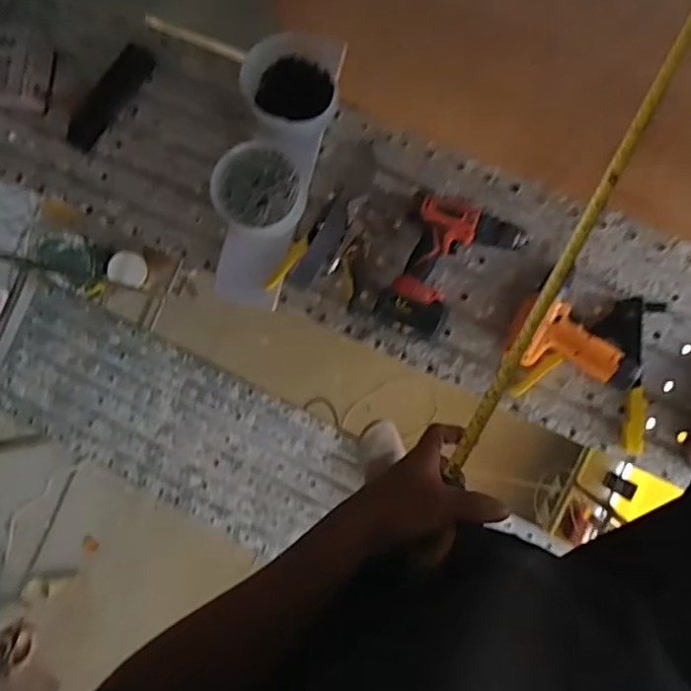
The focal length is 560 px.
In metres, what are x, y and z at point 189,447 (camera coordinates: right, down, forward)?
(-0.412, 0.269, 1.469)

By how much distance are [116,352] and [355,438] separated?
66.4cm

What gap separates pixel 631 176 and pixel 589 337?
47.4cm

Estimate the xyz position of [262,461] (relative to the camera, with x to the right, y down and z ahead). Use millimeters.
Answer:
(-216, 301, 1448)

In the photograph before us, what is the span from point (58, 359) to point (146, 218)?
0.689 m

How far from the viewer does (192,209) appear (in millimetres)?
1028

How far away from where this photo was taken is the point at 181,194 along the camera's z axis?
1.034 metres

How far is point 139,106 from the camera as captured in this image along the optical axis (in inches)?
40.83

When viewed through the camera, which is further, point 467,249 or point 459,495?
point 467,249

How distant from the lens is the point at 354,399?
8.807ft

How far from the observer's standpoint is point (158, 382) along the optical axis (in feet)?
4.814

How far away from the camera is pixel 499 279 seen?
37.73 inches

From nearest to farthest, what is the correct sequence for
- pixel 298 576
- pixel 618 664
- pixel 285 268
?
pixel 618 664, pixel 298 576, pixel 285 268

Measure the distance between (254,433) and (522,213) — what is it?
0.859 m

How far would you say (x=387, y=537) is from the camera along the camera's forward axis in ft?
1.524

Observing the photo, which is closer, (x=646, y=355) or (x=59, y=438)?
(x=646, y=355)

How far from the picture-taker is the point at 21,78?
991 mm

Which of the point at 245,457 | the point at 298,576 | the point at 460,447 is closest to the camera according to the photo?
the point at 298,576

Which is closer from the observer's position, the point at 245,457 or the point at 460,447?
the point at 460,447

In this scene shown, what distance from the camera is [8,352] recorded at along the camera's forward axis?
58.55 inches

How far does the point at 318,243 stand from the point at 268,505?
0.769 m

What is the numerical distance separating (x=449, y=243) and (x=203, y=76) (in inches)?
22.53

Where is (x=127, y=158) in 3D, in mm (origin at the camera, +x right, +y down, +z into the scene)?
(-405, -348, 1039)
